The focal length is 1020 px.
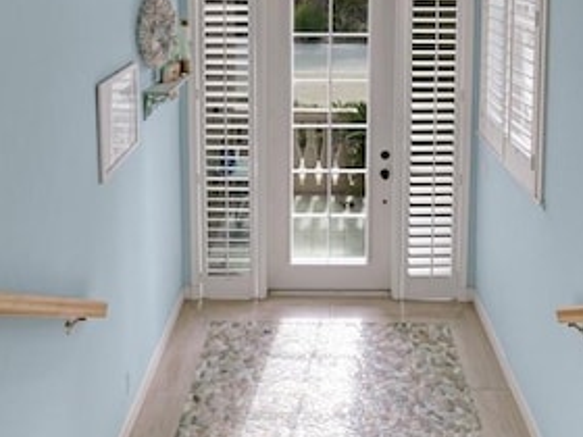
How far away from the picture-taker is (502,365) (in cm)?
575

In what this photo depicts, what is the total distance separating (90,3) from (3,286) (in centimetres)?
146

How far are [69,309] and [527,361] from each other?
2.63 meters

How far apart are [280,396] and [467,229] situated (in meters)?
1.97

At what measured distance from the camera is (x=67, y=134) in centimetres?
359

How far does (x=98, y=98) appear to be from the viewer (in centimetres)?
404

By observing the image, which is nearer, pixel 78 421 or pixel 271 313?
pixel 78 421

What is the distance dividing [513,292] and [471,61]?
1.71m

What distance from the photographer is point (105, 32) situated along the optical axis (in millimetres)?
4238

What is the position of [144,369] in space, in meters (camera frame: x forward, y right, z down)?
(5.45, -0.77, 0.79)

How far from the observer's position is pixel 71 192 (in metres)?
3.67

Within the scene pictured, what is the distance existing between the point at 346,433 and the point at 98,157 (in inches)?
75.1

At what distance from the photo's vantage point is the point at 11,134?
9.66 feet

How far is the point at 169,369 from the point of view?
5.84 m

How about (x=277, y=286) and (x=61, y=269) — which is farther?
(x=277, y=286)

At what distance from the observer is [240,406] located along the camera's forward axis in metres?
5.37

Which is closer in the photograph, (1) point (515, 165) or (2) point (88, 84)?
(2) point (88, 84)

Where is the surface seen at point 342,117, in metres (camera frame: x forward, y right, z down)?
(6.73, 0.34, -0.67)

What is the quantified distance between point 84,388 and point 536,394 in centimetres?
214

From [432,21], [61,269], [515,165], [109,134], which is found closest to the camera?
[61,269]

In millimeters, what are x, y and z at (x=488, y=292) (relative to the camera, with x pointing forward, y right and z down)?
(6322, 1217, 454)

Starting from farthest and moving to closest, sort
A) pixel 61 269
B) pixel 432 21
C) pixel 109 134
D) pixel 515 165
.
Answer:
pixel 432 21, pixel 515 165, pixel 109 134, pixel 61 269

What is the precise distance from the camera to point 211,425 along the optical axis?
5.16 metres
